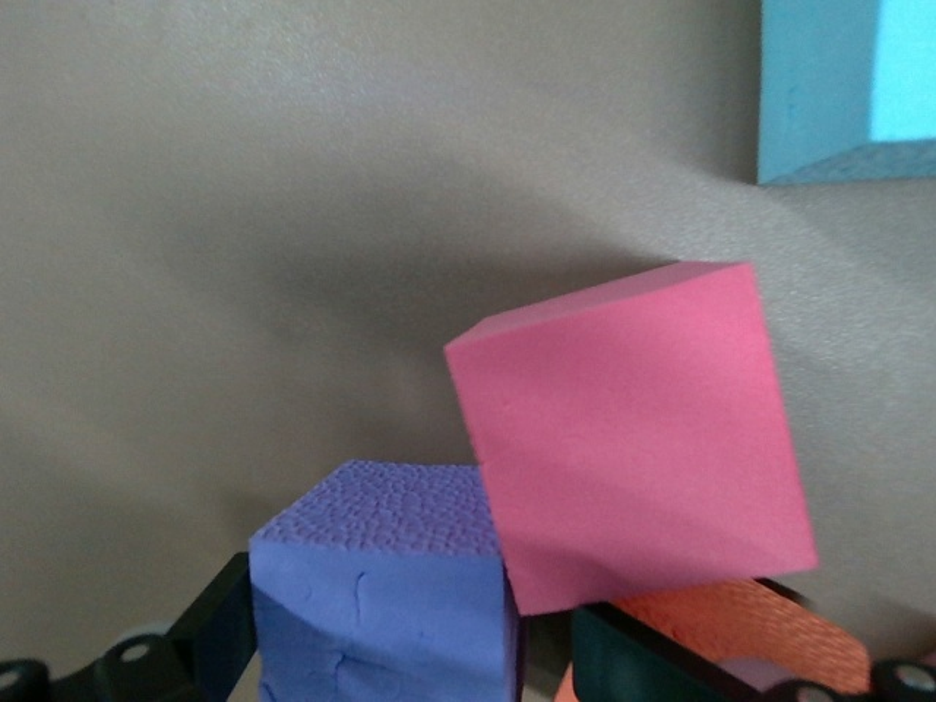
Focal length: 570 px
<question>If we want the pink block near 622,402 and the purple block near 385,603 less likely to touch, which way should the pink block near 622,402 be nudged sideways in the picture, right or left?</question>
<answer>Right</answer>
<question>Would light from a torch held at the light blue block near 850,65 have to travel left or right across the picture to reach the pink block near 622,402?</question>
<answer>Left</answer>
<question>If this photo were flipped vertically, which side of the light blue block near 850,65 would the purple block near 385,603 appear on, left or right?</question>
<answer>Left</answer>
